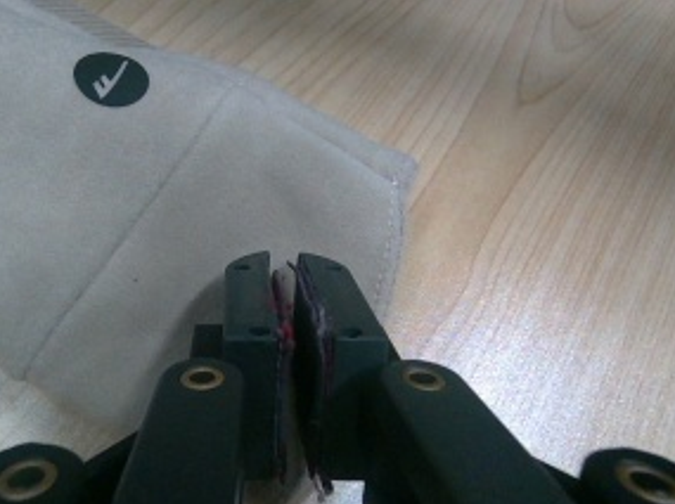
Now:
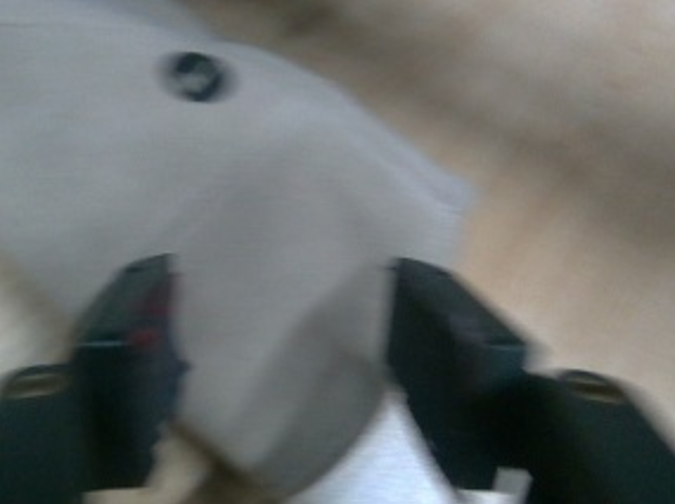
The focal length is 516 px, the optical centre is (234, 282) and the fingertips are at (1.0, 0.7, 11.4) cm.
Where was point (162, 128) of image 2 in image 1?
[83, 142]
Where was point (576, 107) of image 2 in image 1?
[536, 54]
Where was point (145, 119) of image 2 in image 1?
[64, 134]
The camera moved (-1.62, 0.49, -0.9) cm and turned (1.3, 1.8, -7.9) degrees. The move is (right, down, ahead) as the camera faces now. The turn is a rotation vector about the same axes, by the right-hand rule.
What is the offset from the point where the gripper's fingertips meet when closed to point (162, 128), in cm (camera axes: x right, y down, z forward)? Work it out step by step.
Same point in image 1: (83, 142)
Lens distortion: small
Corrected for the turn = (83, 142) rotated by (-1.3, -1.8, 7.9) degrees = (86, 133)
Parallax in x = 86 − 162 = -76 px
Pixels from centre = 86 − 234 = -148 px
Depth = (focal length × move right − pixels from centre × move ahead) / parallax = (516 × (-1.62) − (-148) × (-0.9)) / (-76) = (-835.92 − 133.2) / (-76) = -969.12 / (-76) = 12.8 cm
Right of the camera = (x − centre x) × depth / focal length = (162 − 234) × 12.8 / 516 = -1.8 cm
Down from the camera = (y − centre y) × depth / focal length = (128 − 282) × 12.8 / 516 = -3.8 cm
From the fingertips = (right, down, depth) − fingertips = (-1.8, -3.8, 12.8) − (1.0, 0.7, 11.4) = (-2.8, -4.5, 1.4) cm
If I closed now, would that point be between the fingertips? no
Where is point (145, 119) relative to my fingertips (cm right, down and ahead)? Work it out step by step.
Same point in image 1: (64, 134)
Lens distortion: small
Corrected for the turn = (64, 134) rotated by (-1.3, -1.8, 7.9) degrees = (68, 122)
Parallax in x = 68 − 145 = -77 px
Pixels from centre = 68 − 234 = -166 px
Depth = (focal length × move right − pixels from centre × move ahead) / parallax = (516 × (-1.62) − (-166) × (-0.9)) / (-77) = (-835.92 − 149.4) / (-77) = -985.32 / (-77) = 12.8 cm
Right of the camera = (x − centre x) × depth / focal length = (145 − 234) × 12.8 / 516 = -2.2 cm
Down from the camera = (y − centre y) × depth / focal length = (119 − 282) × 12.8 / 516 = -4.0 cm
From the fingertips = (right, down, depth) − fingertips = (-2.2, -4.0, 12.8) − (1.0, 0.7, 11.4) = (-3.2, -4.7, 1.4) cm
If I closed now, would that point be between the fingertips? no
